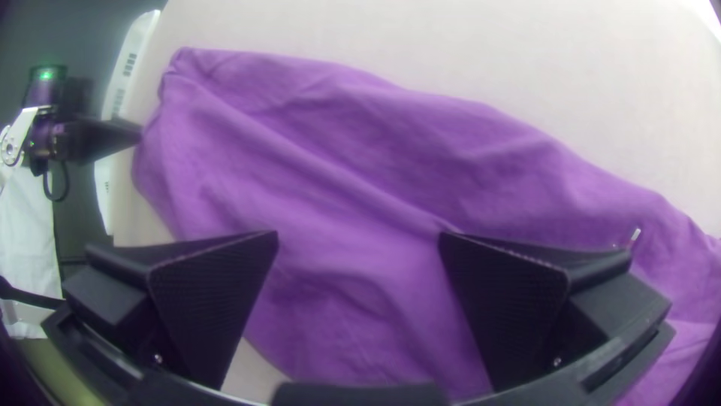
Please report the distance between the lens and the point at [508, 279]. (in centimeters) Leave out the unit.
5.8
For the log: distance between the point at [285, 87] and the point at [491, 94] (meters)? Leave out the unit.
0.117
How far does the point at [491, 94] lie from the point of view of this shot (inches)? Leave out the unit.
4.4
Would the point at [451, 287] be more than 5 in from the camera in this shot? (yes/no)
No
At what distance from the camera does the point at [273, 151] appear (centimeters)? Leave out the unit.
13.3
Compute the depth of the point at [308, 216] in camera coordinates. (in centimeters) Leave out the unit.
12.0
